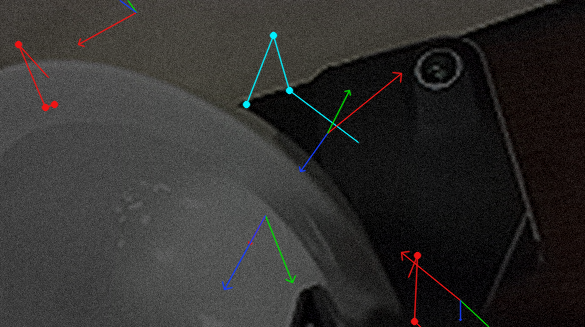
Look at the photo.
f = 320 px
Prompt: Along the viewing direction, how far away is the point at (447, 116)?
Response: About 39.5 centimeters.

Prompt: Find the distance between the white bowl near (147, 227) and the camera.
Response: It's about 17.2 centimeters away.

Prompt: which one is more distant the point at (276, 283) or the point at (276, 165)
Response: It would be the point at (276, 283).

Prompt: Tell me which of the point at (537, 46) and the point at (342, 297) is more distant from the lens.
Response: The point at (537, 46).

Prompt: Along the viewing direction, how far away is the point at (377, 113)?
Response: It's 43.3 centimeters away.

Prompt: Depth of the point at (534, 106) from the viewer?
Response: Maybe 38.6 centimeters.

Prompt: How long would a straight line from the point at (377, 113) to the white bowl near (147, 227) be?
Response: That's roughly 34.3 centimeters.

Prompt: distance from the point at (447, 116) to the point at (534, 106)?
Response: Somewhere around 10.4 centimeters.

